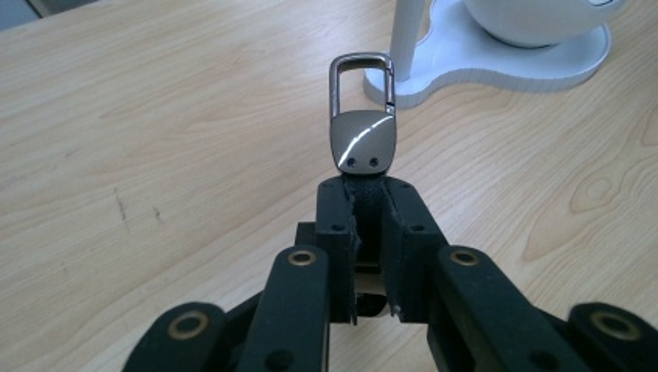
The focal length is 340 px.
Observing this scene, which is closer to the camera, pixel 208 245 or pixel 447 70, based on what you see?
pixel 208 245

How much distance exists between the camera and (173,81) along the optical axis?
0.306 meters

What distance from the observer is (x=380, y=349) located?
0.189 m

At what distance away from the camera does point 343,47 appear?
12.98 inches

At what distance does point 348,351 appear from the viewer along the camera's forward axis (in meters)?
0.189

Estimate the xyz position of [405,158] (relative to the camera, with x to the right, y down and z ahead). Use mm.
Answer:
(59, -21, 259)

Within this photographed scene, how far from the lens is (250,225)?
0.231 metres

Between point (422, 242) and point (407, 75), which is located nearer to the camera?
point (422, 242)

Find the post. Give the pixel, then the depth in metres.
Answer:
[405,36], 0.247 metres

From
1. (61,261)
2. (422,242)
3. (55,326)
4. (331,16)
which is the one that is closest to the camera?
(422,242)

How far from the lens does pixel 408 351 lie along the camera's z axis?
188 millimetres

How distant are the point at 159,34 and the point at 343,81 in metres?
0.201

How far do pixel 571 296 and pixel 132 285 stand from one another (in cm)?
27.0

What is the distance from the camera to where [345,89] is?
29.8 cm

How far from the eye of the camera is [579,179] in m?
0.248

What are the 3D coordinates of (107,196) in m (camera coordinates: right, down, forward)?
(-0.161, 0.007, 0.243)

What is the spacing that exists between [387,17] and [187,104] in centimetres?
22.3

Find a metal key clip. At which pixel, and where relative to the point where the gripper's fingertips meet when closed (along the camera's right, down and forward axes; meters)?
(362, 135), offset (0.002, -0.025, 0.000)

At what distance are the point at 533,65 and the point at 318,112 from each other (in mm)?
192
